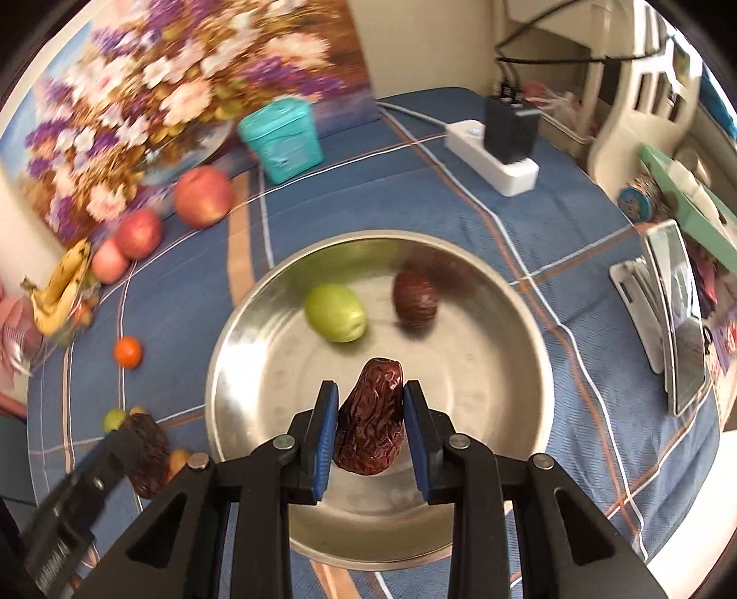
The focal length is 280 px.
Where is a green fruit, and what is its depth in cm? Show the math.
Pixel: (336, 314)
Endpoints: (328, 283), (343, 342)
Apparent span = √((343 − 328)² + (342 − 283)²) = 61 px
Physical span ≈ 4.1 cm
Depth = focal length × physical span / apparent span = 280 × 4.1 / 61 = 18.8 cm
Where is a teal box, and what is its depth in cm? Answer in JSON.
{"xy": [280, 132], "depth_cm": 24.1}
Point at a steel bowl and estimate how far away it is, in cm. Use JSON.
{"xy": [479, 365], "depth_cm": 17.9}
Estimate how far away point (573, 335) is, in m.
0.172
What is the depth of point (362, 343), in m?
0.203
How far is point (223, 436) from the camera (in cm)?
16.4
